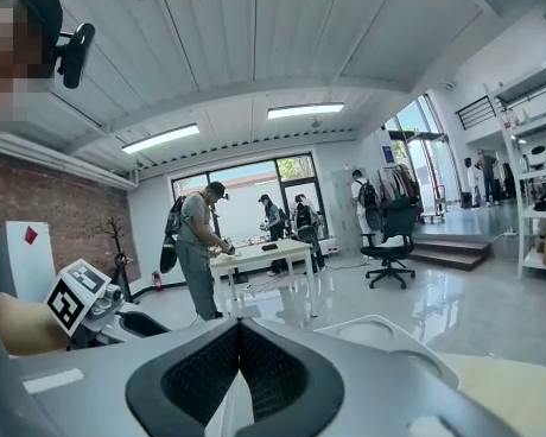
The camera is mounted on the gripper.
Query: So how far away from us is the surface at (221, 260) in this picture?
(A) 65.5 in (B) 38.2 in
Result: (A)
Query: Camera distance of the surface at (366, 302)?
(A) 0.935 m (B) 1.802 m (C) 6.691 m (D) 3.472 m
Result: (B)
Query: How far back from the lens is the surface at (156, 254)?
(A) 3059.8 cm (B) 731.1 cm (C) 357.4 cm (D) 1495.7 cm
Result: (C)
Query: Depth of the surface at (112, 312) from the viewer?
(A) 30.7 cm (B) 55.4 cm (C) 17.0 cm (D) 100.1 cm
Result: (C)
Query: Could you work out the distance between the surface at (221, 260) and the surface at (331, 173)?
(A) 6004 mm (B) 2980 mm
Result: (B)
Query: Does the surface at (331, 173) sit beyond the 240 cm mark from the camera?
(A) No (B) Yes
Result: (B)
